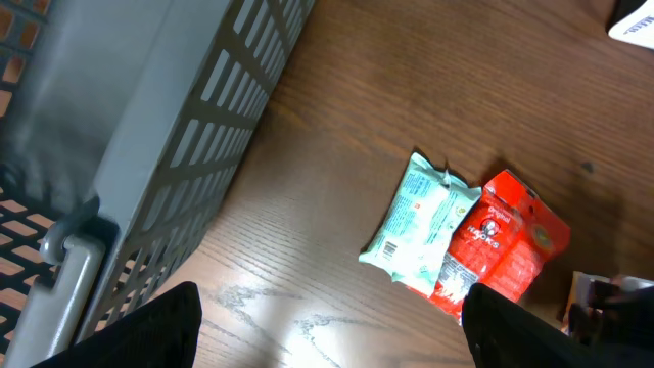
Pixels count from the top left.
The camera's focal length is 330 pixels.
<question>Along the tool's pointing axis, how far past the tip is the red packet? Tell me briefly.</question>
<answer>Roughly 8.2 inches.</answer>
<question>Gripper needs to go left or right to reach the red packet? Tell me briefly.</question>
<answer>Confirmed: right.</answer>
